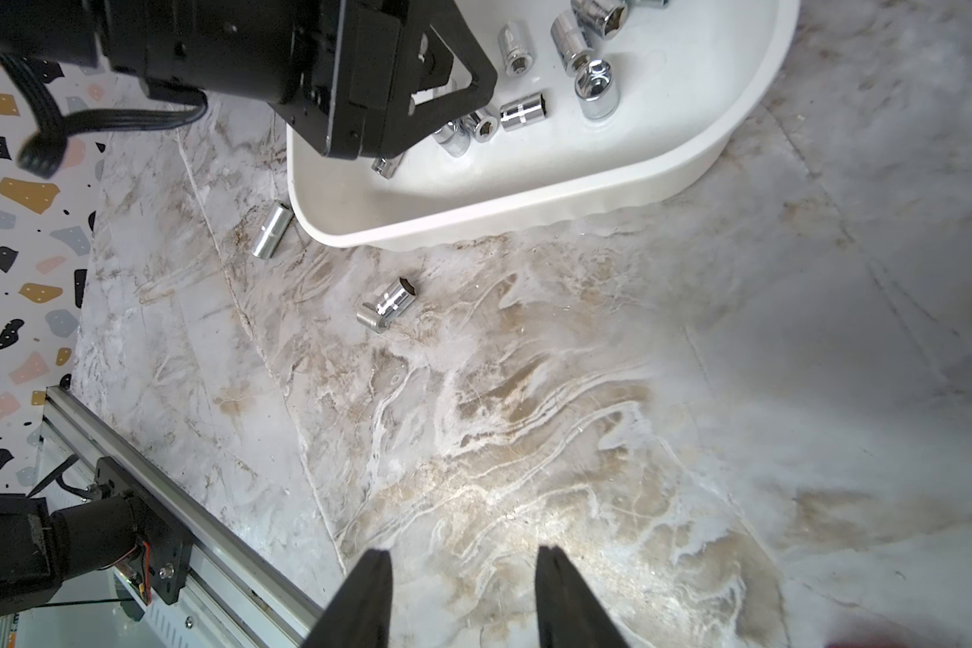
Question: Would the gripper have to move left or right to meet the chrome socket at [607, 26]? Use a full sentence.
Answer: The side of the gripper that the chrome socket at [607, 26] is on is the right.

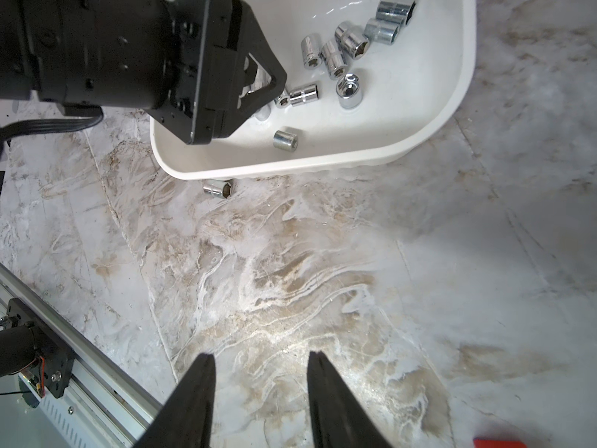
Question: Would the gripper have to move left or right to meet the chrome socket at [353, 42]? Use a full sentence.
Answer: The side of the gripper that the chrome socket at [353, 42] is on is the right.

